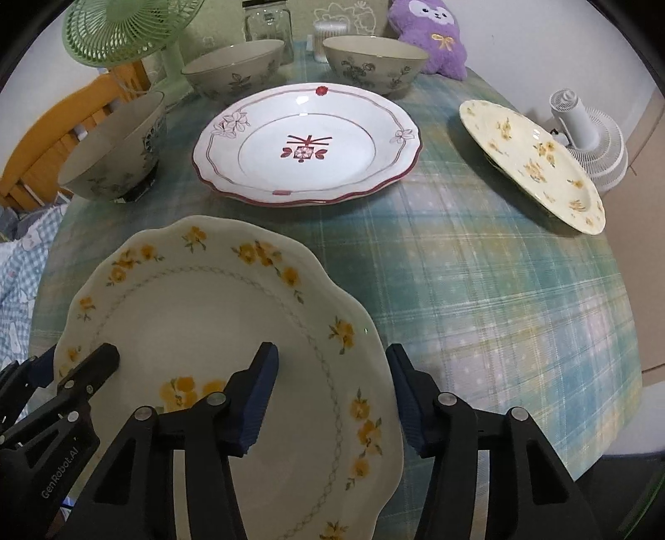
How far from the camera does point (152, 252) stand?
125mm

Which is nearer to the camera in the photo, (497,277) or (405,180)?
(497,277)

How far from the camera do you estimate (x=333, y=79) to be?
266 millimetres

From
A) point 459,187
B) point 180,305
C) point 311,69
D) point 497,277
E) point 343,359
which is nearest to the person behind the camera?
point 343,359

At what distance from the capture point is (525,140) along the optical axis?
215 millimetres

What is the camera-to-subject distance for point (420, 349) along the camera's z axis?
0.439ft

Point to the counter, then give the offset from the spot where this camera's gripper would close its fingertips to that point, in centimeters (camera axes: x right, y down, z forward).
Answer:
(478, 291), offset (9.5, -3.2, 1.8)

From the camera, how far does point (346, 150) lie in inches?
7.42

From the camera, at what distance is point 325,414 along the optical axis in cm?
10.7

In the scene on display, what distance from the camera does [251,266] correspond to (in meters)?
0.127

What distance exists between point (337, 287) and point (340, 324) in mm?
16

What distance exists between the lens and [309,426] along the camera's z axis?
0.107 metres

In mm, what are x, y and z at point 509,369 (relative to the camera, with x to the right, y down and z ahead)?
(113, 54, 127)

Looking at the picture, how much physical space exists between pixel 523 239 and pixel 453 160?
3.77 inches

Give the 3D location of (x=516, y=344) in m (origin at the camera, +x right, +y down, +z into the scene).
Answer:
(0.122, 0.039, 0.133)

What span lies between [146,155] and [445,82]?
0.428 metres

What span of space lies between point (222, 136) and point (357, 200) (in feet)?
0.416

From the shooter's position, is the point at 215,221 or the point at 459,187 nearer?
the point at 215,221
